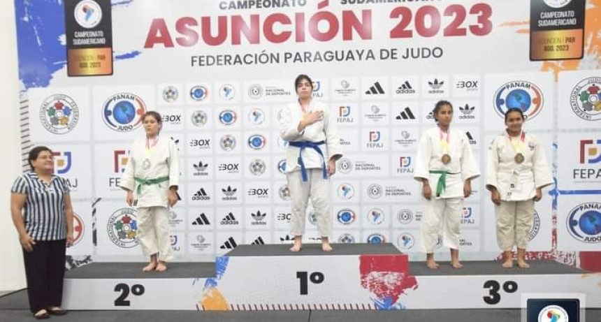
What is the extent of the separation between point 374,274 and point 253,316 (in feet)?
3.28

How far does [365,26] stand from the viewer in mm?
4473

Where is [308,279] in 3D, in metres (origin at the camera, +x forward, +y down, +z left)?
(3.34, 0.95, -0.06)

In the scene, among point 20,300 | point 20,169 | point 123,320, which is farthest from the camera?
point 20,169

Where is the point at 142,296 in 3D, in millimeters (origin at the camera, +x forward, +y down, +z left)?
(3438, 1113, 1294)

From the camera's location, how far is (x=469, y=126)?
14.5ft

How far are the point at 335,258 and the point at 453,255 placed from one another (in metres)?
1.07

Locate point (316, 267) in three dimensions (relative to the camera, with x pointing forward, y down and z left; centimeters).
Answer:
(334, 85, -13)

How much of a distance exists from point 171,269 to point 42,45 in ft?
9.92

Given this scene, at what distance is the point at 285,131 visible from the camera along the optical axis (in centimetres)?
350

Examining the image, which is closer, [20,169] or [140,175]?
[140,175]

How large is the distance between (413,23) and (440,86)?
727 millimetres

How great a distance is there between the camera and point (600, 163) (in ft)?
14.2

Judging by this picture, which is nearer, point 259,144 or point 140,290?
point 140,290

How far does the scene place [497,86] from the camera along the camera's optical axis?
438 centimetres

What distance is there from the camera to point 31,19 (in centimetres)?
467

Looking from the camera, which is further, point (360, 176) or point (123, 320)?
point (360, 176)

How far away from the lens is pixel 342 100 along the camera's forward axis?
4516 millimetres

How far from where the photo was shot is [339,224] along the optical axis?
4.59m

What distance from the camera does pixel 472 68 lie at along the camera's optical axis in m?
4.39

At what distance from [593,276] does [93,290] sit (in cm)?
404

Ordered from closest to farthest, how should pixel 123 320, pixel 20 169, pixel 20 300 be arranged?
1. pixel 123 320
2. pixel 20 300
3. pixel 20 169

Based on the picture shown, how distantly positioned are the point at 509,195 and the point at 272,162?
92.9 inches
